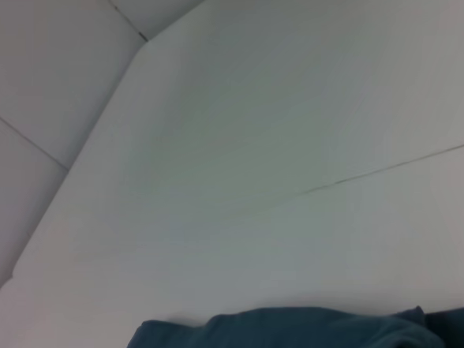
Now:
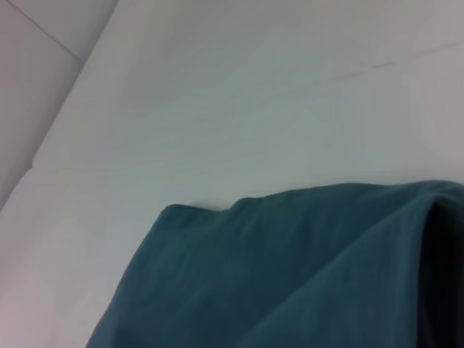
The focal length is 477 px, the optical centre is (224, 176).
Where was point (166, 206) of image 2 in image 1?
[142, 322]
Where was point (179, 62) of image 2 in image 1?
[158, 172]
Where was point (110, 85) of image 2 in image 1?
[93, 193]
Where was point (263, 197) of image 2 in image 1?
[237, 315]
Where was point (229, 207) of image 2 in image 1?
[205, 323]
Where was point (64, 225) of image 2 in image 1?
[40, 342]
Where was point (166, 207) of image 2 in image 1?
[143, 323]
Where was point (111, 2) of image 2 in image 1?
[97, 112]
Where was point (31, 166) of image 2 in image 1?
[11, 276]
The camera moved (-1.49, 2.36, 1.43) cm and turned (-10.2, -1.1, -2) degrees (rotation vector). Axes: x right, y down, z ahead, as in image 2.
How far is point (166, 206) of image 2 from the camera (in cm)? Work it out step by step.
In image 1: (142, 322)
Lens distortion: small
Corrected for the turn = (142, 322) rotated by (10.2, 1.1, 2) degrees = (151, 230)
Parallax in y = 230 − 206 = 24 px
Pixels from centre = 230 − 176 = 54 px
Depth = (focal length × move down − pixels from centre × move ahead) ÷ parallax = (477 × 2.36 − 54 × 1.43) ÷ 24 = (1125.72 − 77.22) ÷ 24 = 1048.5 ÷ 24 = 43.7 cm
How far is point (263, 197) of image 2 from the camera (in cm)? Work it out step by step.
In image 1: (237, 315)
Lens distortion: small
Corrected for the turn = (237, 315) rotated by (10.2, 1.1, 2) degrees = (242, 227)
Parallax in y = 227 − 197 = 30 px
Pixels from centre = 227 − 176 = 51 px
Depth = (focal length × move down − pixels from centre × move ahead) ÷ parallax = (477 × 2.36 − 51 × 1.43) ÷ 30 = (1125.72 − 72.93) ÷ 30 = 1052.79 ÷ 30 = 35.1 cm
